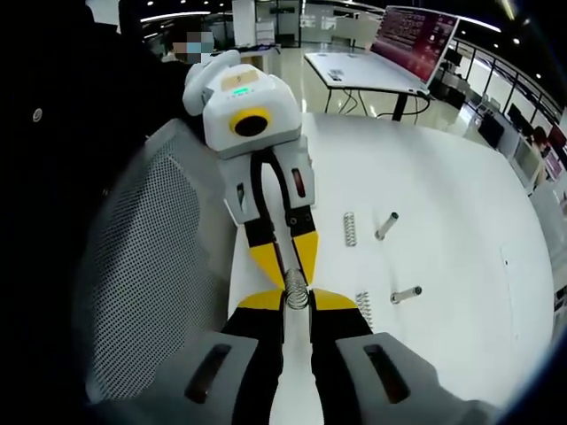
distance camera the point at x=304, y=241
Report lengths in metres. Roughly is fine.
0.15 m.
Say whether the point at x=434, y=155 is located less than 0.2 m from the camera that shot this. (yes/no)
No.
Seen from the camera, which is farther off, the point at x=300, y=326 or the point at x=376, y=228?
The point at x=376, y=228.
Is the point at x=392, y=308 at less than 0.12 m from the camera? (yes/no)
No.
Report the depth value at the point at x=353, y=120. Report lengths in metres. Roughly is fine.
0.46 m.
